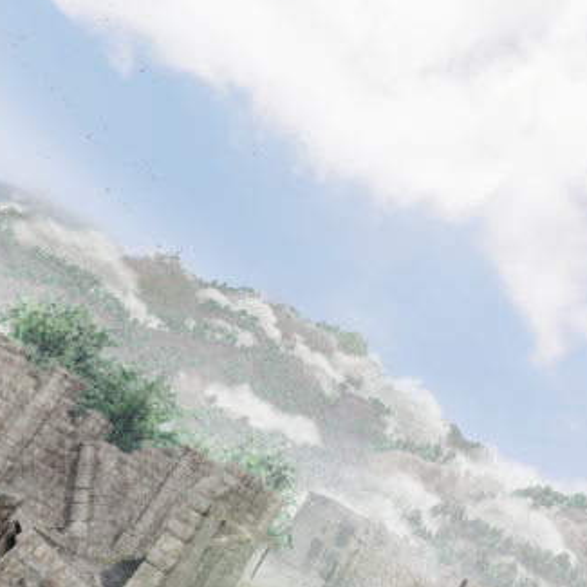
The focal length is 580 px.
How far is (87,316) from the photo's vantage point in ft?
150

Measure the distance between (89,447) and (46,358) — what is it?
16.6 metres

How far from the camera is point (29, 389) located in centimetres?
2656

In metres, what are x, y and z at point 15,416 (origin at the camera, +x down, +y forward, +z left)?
(5.57, 25.81, 11.86)

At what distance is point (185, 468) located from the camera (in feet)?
95.3

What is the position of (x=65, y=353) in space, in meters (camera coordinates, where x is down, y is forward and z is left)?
(4.83, 43.93, 16.30)

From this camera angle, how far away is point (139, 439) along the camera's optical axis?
116ft

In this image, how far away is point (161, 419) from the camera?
35.8m

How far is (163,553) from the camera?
16126mm

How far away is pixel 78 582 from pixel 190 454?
1466cm

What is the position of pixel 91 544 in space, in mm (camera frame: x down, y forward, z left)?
(10410, 23191, 8197)

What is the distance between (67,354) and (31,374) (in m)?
17.7

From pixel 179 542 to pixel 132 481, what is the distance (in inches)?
549

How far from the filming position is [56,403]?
26046 mm

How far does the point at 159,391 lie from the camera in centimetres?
3641

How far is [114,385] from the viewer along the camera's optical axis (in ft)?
120
